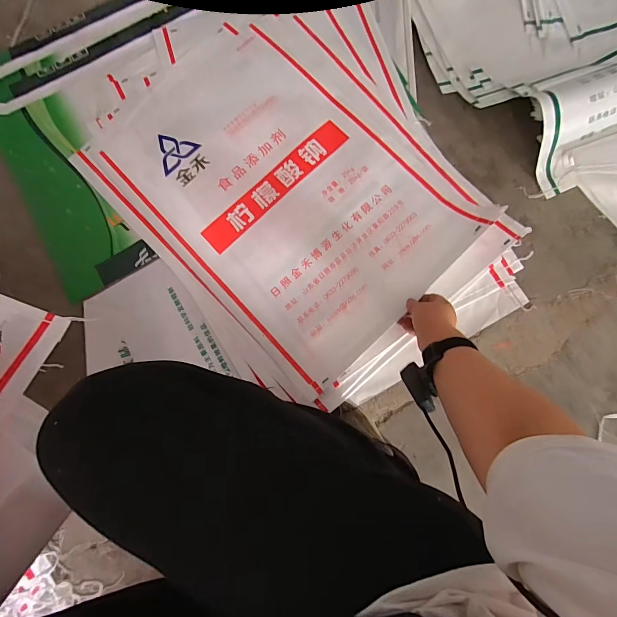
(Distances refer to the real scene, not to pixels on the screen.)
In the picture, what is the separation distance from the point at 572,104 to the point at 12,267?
1189 millimetres

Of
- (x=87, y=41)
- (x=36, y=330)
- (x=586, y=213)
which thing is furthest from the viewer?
(x=87, y=41)

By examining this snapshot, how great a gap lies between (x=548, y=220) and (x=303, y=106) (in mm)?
568

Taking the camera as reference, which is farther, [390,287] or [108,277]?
[108,277]

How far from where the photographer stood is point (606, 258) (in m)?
0.72

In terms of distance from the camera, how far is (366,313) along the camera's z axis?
2.206 ft

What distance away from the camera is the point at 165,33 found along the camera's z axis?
832 mm

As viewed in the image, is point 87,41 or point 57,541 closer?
point 57,541

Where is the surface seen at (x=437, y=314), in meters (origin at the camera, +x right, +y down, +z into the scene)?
(0.203, 0.009, 0.564)

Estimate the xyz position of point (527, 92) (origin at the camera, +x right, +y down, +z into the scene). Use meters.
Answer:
(0.421, -0.416, 0.690)

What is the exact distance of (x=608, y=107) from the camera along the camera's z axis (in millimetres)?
674

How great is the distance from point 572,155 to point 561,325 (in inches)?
13.60

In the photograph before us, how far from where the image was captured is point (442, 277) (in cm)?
66.4

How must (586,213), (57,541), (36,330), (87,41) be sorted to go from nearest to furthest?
1. (36,330)
2. (57,541)
3. (586,213)
4. (87,41)

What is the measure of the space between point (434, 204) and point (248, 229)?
38.2 centimetres

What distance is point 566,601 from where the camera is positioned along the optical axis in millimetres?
185

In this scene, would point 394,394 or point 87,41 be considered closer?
point 394,394

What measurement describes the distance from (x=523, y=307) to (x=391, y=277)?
263mm

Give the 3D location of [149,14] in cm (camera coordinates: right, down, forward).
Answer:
(-37.3, -69.1, 84.0)

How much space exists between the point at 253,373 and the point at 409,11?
873mm

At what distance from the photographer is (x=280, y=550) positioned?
399 mm

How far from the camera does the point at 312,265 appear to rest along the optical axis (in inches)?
28.38

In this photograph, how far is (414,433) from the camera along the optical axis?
2.202ft
